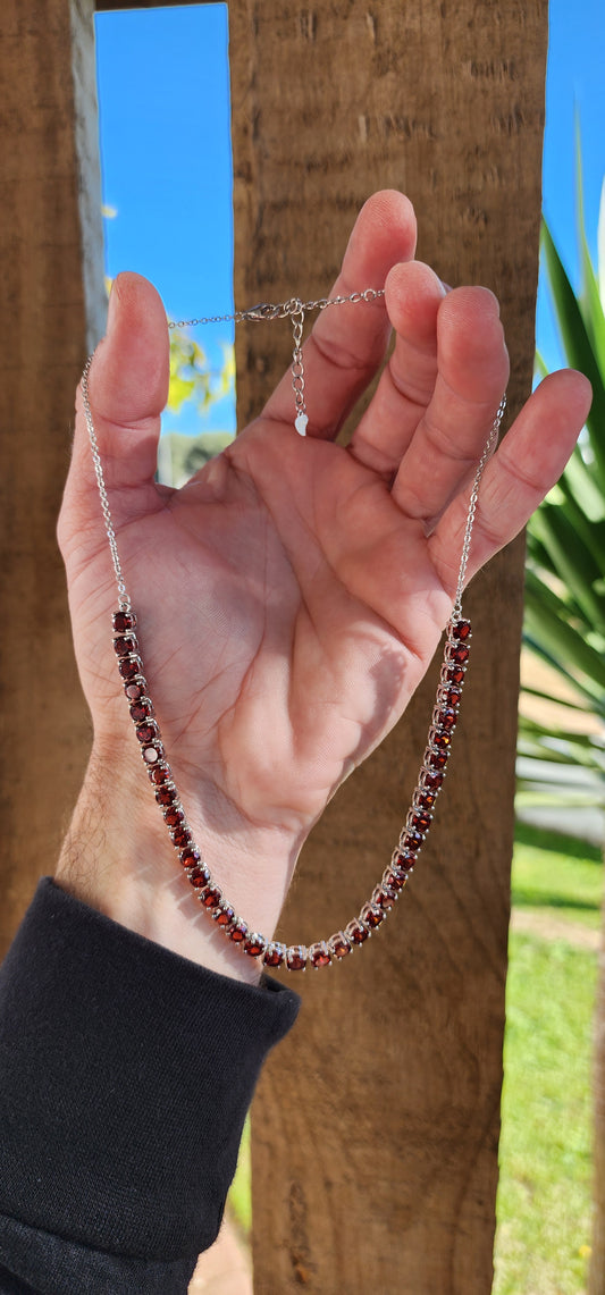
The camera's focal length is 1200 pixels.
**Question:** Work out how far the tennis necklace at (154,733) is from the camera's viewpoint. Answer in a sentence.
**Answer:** The camera sees the tennis necklace at (154,733) at a depth of 29.4 cm.

